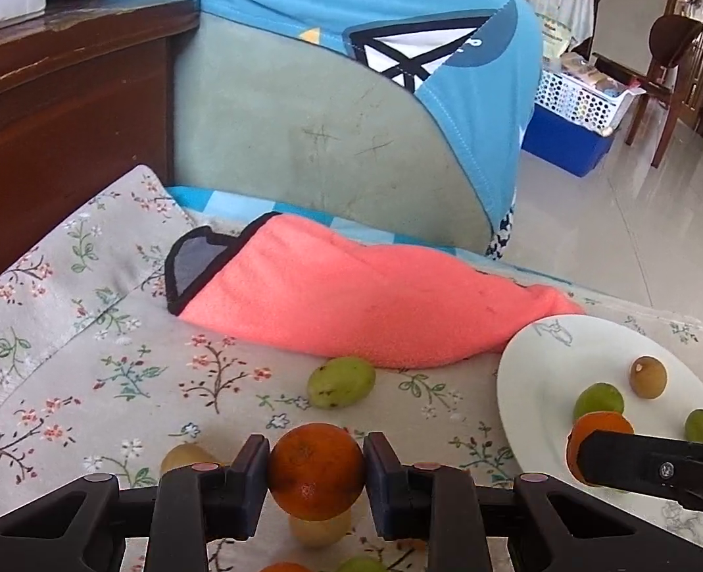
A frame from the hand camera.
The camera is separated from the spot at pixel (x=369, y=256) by 34 cm.
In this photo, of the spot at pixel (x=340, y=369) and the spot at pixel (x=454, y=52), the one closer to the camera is the spot at pixel (x=340, y=369).
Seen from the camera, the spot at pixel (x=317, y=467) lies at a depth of 13 cm.
